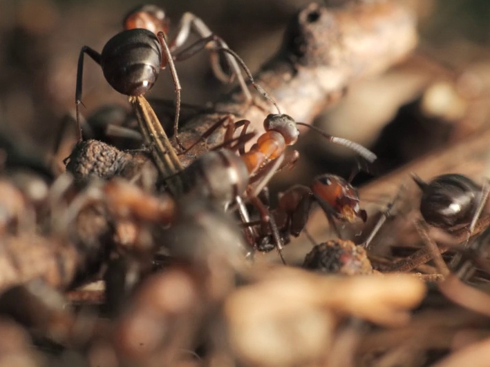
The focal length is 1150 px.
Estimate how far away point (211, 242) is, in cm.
3.0
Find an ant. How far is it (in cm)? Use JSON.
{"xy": [144, 69], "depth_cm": 3.9}
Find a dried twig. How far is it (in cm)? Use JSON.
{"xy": [312, 66], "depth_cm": 4.0}
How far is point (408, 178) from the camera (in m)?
0.041
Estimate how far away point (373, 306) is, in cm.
2.9
